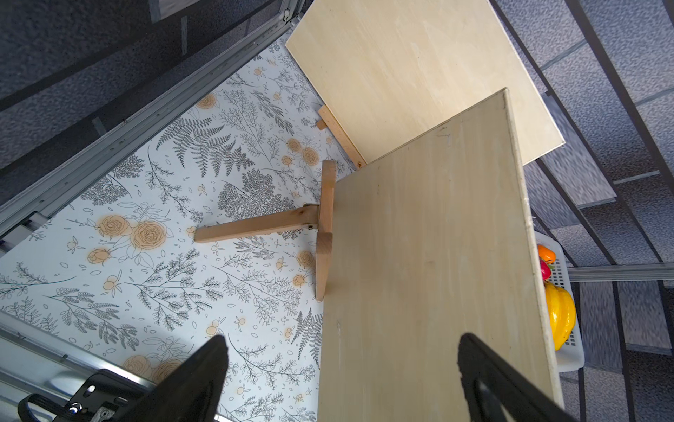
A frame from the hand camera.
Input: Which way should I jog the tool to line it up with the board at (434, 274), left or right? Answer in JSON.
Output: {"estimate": "right"}
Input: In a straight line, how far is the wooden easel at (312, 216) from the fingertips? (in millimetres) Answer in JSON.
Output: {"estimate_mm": 166}
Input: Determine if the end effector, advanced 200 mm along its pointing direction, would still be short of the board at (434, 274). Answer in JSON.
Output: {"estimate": false}
